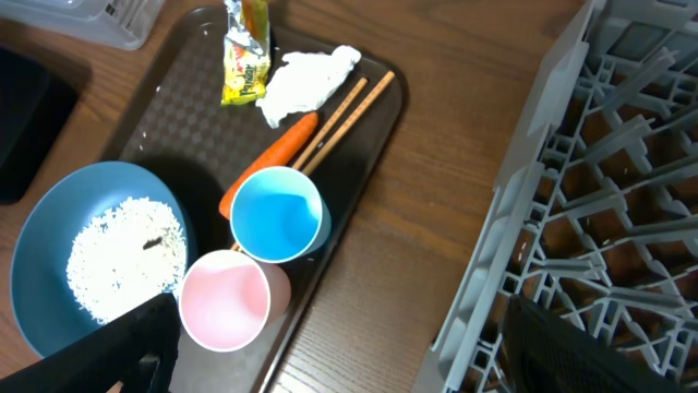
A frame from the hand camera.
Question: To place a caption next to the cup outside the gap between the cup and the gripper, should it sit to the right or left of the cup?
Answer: left

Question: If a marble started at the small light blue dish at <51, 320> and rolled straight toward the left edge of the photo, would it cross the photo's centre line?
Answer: no

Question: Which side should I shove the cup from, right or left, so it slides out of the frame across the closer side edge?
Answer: right

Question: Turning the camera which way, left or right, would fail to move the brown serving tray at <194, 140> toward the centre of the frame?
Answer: right

